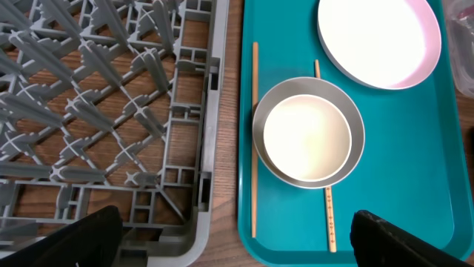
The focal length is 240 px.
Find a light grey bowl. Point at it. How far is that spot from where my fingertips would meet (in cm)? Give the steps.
Where the fingertips would meet: pixel (235, 219), depth ~ 9.5 cm
Light grey bowl: pixel (304, 85), depth ~ 26.0 cm
Forward = object depth - fingertip depth = 26.0 - 9.5 = 16.5 cm
Right of the fingertips ~ 7.2 cm
Down from the fingertips ~ -8.6 cm
Total distance = sqrt(forward**2 + right**2 + down**2) = sqrt(16.5**2 + 7.2**2 + (-8.6)**2) = 20.0 cm
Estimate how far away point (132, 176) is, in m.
0.179
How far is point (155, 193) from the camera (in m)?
0.255
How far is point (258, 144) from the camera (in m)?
0.245
